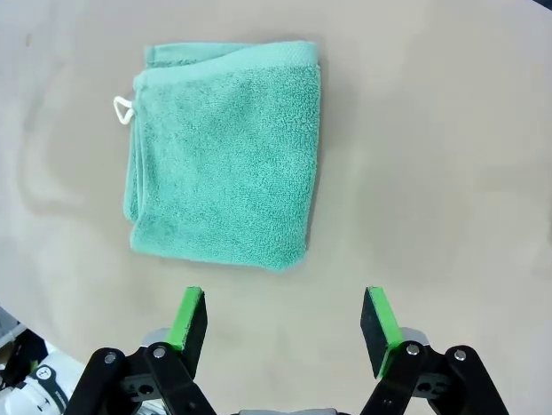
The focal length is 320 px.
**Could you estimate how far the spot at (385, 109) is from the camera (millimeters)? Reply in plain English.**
The spot at (385, 109) is at a depth of 245 millimeters.

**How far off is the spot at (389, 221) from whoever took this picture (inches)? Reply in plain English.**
Seen from the camera, the spot at (389, 221) lies at a depth of 10.5 inches.

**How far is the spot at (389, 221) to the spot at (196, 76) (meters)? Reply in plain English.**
The spot at (196, 76) lies at a distance from the spot at (389, 221) of about 0.206 meters.

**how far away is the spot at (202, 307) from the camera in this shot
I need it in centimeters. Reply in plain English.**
In this image, the depth of the spot at (202, 307) is roughly 13.0 centimeters.

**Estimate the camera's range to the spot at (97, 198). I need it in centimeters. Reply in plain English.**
The depth of the spot at (97, 198) is 33.0 centimeters.

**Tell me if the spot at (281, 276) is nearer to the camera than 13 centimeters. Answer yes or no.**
No

